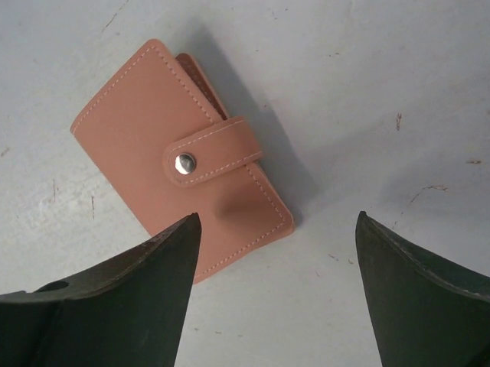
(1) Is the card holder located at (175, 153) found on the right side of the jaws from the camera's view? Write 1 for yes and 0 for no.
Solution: 0
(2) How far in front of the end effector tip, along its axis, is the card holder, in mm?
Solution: 26
